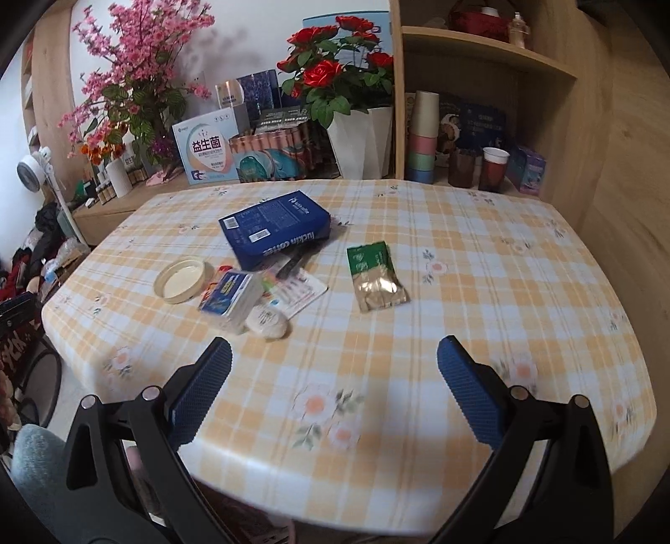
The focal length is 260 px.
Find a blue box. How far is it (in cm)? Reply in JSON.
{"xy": [289, 219], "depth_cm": 37.0}
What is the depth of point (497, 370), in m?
0.208
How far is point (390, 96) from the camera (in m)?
0.474
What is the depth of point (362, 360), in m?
0.239
